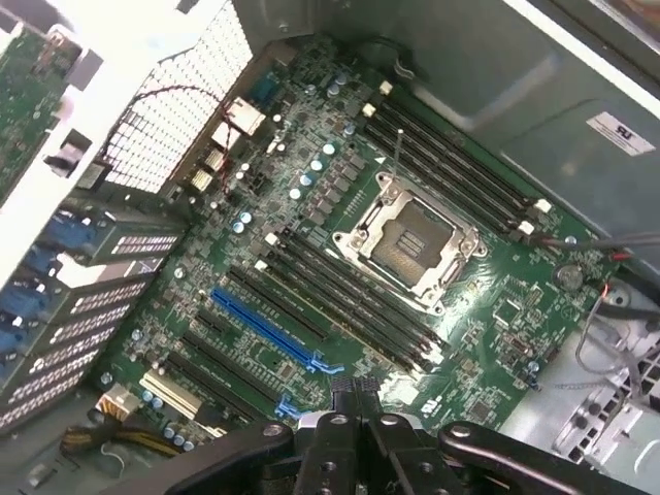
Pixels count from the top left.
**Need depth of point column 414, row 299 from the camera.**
approx. 12.3 inches

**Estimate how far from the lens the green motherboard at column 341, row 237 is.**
approx. 12.3 inches

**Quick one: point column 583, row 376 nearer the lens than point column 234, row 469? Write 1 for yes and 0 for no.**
0

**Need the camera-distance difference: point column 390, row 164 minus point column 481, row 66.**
approx. 3.1 inches

